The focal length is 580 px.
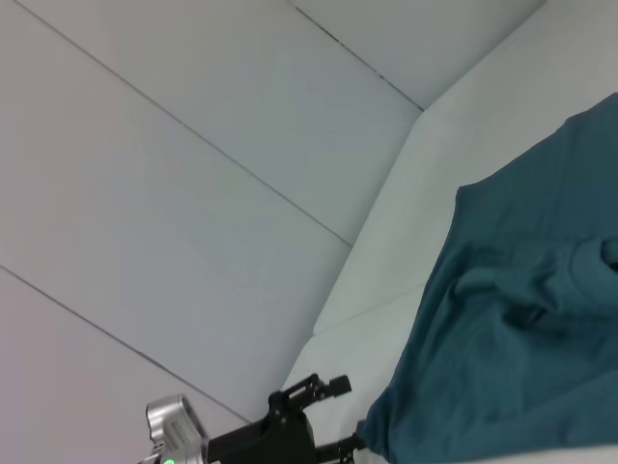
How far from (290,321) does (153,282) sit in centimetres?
24.9

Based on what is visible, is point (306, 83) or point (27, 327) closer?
point (27, 327)

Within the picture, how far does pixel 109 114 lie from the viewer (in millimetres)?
1034

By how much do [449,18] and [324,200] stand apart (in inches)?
16.31

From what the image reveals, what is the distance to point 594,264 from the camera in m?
0.46

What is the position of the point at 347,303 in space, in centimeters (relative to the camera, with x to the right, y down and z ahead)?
(5.3, 11.1, 94.8)

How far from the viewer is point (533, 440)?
397 millimetres

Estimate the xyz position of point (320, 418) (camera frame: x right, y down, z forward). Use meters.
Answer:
(0.007, 0.237, 0.759)

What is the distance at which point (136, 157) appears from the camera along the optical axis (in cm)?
103.1

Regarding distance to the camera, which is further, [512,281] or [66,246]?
[66,246]

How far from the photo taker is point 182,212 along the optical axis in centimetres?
103.5

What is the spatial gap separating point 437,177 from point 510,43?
316 millimetres

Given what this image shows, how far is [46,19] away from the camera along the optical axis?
3.385 feet

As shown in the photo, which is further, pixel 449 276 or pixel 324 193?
pixel 324 193

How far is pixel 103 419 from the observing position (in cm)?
89.0

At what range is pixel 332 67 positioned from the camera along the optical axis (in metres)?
1.25

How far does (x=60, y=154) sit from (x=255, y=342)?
45.5 cm

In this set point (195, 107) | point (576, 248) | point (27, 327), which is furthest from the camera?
point (195, 107)

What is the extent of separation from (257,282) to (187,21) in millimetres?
526

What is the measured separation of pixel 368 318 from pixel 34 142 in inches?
24.31

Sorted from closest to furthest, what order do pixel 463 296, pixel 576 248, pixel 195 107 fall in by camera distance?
pixel 576 248 < pixel 463 296 < pixel 195 107

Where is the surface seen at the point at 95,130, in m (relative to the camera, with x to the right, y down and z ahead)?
(-0.379, -0.180, 1.016)

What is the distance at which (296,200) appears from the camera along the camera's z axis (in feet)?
3.71
